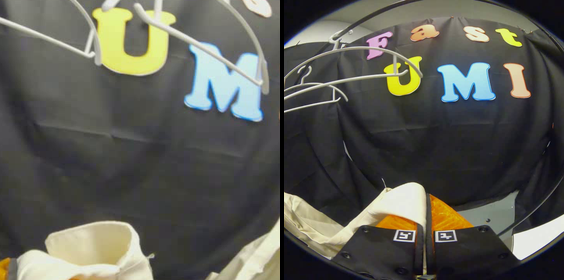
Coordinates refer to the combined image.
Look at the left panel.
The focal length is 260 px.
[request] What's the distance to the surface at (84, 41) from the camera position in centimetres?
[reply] 98.4cm
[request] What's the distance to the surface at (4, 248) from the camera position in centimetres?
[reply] 103.3cm
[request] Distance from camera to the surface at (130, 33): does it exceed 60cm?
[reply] Yes
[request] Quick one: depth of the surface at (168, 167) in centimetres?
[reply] 106.5cm
